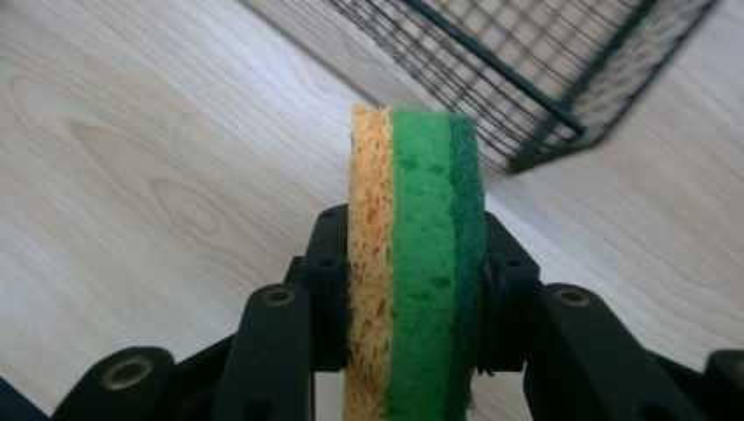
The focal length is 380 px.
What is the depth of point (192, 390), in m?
0.064
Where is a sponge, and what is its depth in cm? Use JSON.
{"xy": [416, 216], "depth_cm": 7.6}
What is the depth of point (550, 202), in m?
0.199
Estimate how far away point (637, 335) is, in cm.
19.4
